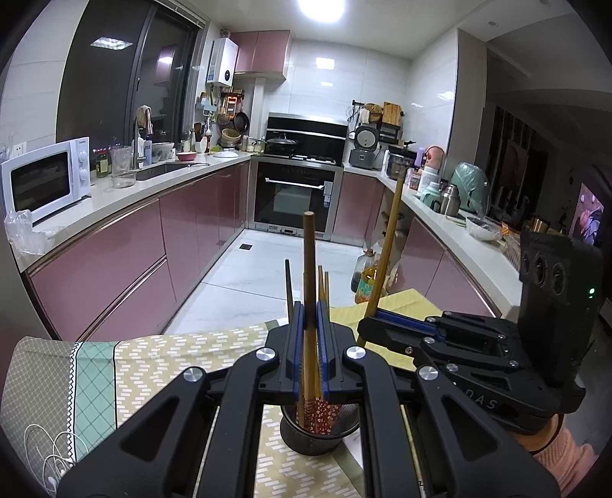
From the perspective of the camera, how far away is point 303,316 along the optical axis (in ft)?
0.361

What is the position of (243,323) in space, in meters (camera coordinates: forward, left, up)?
(1.312, 0.381, -0.450)

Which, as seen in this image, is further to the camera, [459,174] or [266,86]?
[266,86]

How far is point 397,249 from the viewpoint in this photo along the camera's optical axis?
1.588 metres

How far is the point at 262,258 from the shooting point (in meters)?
2.006

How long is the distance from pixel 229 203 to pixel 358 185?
1201mm

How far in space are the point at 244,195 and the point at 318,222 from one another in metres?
0.798

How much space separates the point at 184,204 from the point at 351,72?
2.342 metres

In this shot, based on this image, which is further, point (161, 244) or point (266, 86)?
point (266, 86)

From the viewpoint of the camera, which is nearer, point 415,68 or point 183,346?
point 183,346

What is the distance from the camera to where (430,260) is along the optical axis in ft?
3.041

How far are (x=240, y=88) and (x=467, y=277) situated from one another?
2850 mm

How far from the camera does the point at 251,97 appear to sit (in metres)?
2.286

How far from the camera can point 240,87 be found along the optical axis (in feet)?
7.293

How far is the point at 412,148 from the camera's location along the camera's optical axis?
5.671ft

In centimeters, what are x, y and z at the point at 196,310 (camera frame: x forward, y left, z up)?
(132.0, 69.2, -39.0)

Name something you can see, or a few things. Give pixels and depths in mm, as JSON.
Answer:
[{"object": "patterned tablecloth", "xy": [172, 364], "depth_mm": 280}]

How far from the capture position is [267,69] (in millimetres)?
1951
